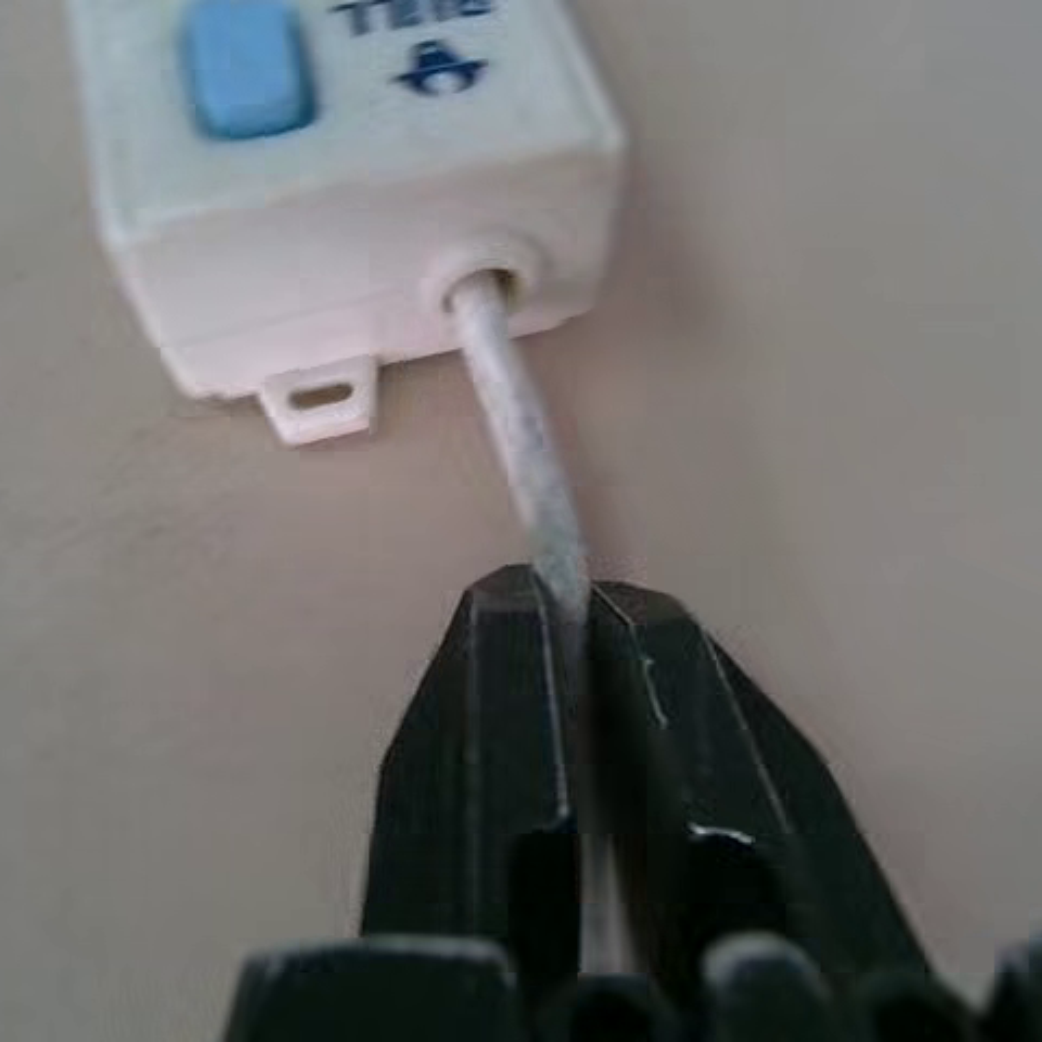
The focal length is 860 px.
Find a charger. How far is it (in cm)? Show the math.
Location: (313, 163)
Opposite edges: (98, 222), (611, 222)
Apparent size = 611 - 98 = 513 px
Real size ~ 6.2 cm
Distance from the camera = focal length * real size / apparent size = 860 * 6.2 / 513 = 10.4 cm
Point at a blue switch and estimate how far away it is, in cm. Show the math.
Location: (239, 44)
Opposite edges: (187, 74), (307, 58)
Apparent size = sqrt((307 - 187)**2 + (74 - 58)**2) = 121 px
Real size ~ 1.4 cm
Distance from the camera = focal length * real size / apparent size = 860 * 1.4 / 121 = 10.0 cm
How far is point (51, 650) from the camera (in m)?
0.109
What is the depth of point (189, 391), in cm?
11.5
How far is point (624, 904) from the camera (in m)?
0.073
